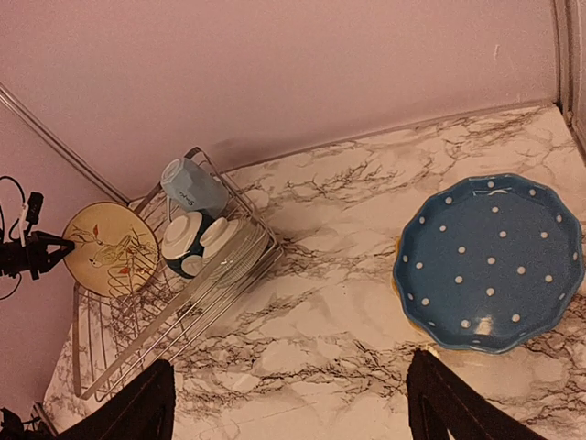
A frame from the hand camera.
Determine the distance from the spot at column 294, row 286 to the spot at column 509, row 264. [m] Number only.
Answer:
0.267
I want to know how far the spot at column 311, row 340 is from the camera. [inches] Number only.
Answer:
13.9
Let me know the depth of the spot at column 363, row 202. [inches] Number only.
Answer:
17.1
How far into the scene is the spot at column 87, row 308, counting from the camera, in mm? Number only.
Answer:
713
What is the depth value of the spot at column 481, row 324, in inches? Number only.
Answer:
9.2
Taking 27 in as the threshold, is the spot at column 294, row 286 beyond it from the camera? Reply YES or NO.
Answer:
NO
